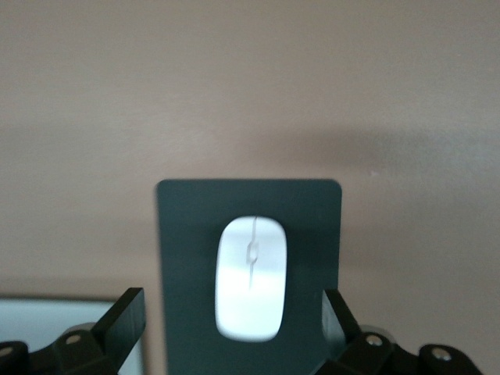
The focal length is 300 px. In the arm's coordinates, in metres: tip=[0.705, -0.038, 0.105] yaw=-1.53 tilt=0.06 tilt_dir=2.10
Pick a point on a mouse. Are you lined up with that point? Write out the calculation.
Mouse: pixel (251, 278)
Going straight down, the gripper lands at: (245, 251)
Gap right in the picture: about 0.005 m
Gap up in the picture: about -0.023 m
Picture right, in the arm's axes = (cos(yaw), sin(yaw)) = (cos(-1.53), sin(-1.53)) = (0.041, -0.999)
Picture up, in the arm's axes = (-sin(yaw), cos(yaw)) = (0.999, 0.041)
Move = gap right * picture right + gap up * picture up = 0.005 * (0.041, -0.999) + (-0.023) * (0.999, 0.041) = (-0.023, -0.006) m
Goal = tip + move = (0.705, -0.038) + (-0.023, -0.006) = (0.682, -0.044) m
Length of the move = sqrt((-0.023)^2 + (-0.006)^2) = 0.024 m
Lined up (within 0.02 m)? 0.024 >= 0.02, so no
